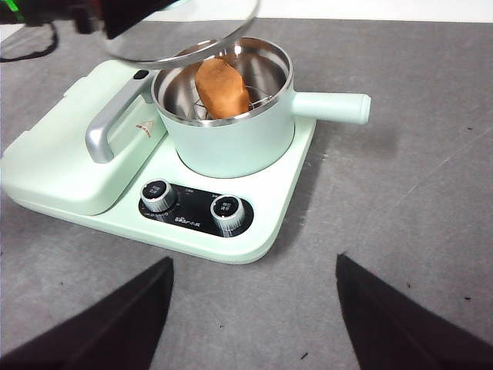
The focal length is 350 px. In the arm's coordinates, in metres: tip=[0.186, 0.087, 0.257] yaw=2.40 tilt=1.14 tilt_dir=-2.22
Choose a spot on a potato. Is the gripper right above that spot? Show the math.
Potato: pixel (221, 86)
Where the gripper would land: below the picture
Gap right in the picture ≈ -0.053 m
Gap up in the picture ≈ 0.276 m
Picture right, in the arm's axes = (cos(yaw), sin(yaw)) = (cos(2.40), sin(2.40)) = (-0.737, 0.675)
Picture up, in the arm's axes = (-sin(yaw), cos(yaw)) = (-0.675, -0.737)
Move = gap right · picture right + gap up · picture up = -0.053 · (-0.737, 0.675) + 0.276 · (-0.675, -0.737) = (-0.147, -0.239) m
New position = tip + move = (0.186, 0.087) + (-0.147, -0.239) = (0.039, -0.152) m
Length of the move = √((-0.147)² + (-0.239)²) = 0.281 m
Lined up (within 0.02 m)? 0.281 ≥ 0.02, so no
